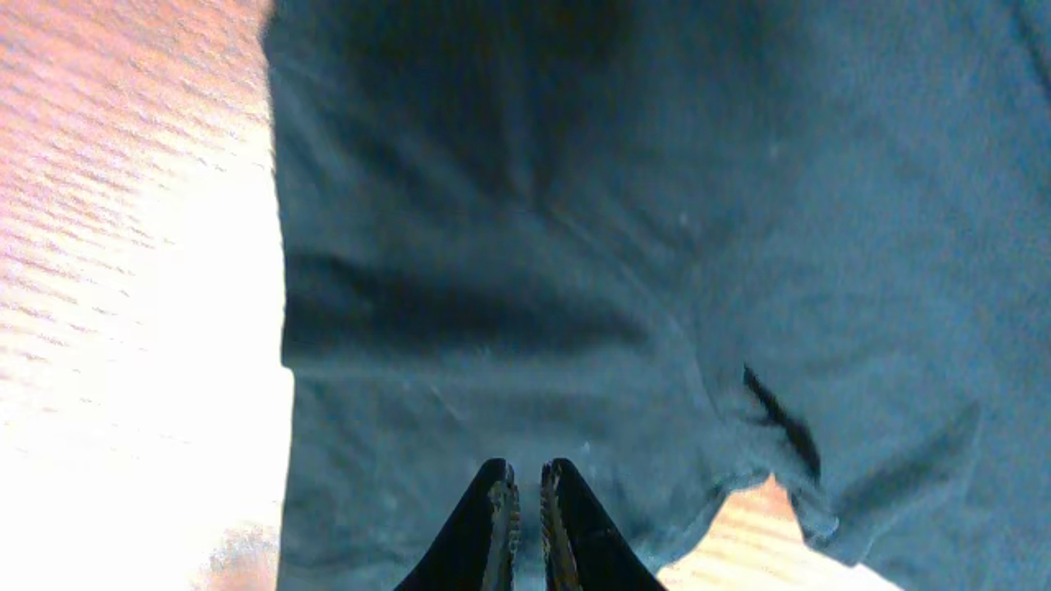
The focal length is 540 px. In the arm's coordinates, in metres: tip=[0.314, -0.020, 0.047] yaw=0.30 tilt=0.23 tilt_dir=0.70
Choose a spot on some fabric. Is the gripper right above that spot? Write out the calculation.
Fabric: pixel (665, 219)
Where the gripper would land: (485, 351)
Offset right in the picture ≈ 0.049 m
Offset up in the picture ≈ 0.035 m
Picture right, in the arm's axes = (cos(yaw), sin(yaw)) = (cos(0.30), sin(0.30)) = (0.955, 0.296)
Picture up, in the arm's axes = (-sin(yaw), cos(yaw)) = (-0.296, 0.955)
Move = offset right × picture right + offset up × picture up = 0.049 × (0.955, 0.296) + 0.035 × (-0.296, 0.955) = (0.036, 0.048) m
Goal = tip + move = (0.314, -0.020) + (0.036, 0.048) = (0.350, 0.028) m
Length of the move = √(0.036² + 0.048²) = 0.060 m
Lined up (within 0.02 m)? 0.060 ≥ 0.02, so no
